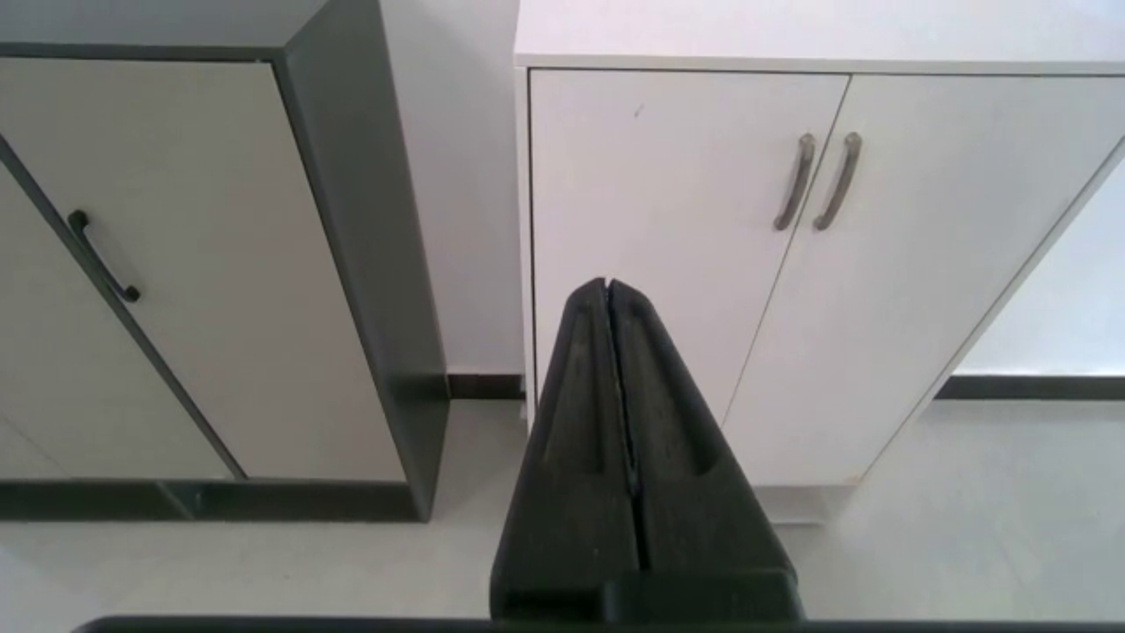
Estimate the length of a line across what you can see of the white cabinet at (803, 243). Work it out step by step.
Physical size: about 47.9 cm
Edges: (524, 243), (1050, 243)
Apparent size = 1050 - 524 = 526 px
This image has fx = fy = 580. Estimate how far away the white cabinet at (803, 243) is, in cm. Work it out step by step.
Depth = focal length * physical size / apparent size = 580 * 47.9 / 526 = 52.8 cm
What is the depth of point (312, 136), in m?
0.444
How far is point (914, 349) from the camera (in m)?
0.629
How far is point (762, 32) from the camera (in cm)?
44.4
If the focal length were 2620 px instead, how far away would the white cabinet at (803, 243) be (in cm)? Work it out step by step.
Depth = focal length * physical size / apparent size = 2620 * 47.9 / 526 = 238.6 cm
